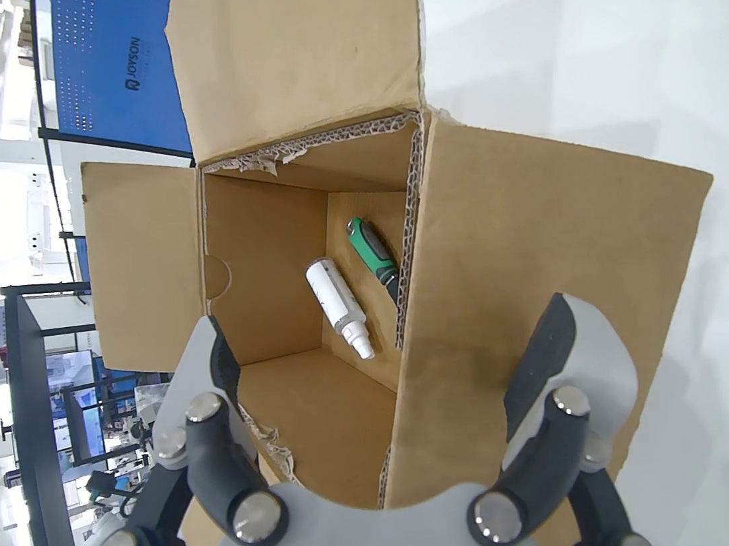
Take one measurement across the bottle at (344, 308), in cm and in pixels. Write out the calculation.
Real size ≈ 3.5 cm
Endpoints: (328, 318), (356, 301)
Size in the image = √((356 − 328)² + (318 − 301)²) = 33 px
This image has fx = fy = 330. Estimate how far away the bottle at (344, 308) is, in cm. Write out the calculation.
Distance from the camera = focal length × real size / size in the image = 330 × 3.5 / 33 = 35.0 cm
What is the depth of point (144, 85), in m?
2.10
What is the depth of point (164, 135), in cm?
250.1
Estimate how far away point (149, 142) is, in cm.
250.4
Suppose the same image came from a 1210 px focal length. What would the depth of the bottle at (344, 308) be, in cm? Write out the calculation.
Distance from the camera = focal length × real size / size in the image = 1210 × 3.5 / 33 = 128.3 cm
